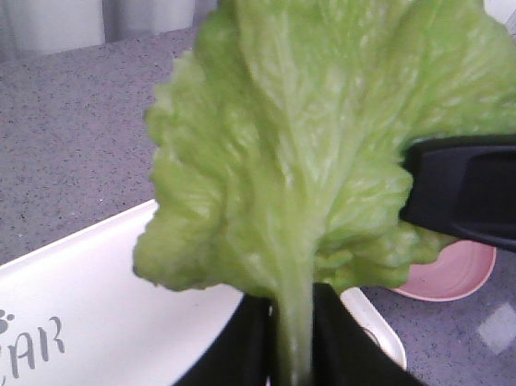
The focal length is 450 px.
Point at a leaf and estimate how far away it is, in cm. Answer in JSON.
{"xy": [314, 138], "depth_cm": 10.6}
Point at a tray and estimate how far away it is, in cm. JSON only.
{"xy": [102, 369], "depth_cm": 34.8}
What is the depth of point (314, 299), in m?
0.10
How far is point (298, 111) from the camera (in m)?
0.11
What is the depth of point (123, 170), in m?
0.45
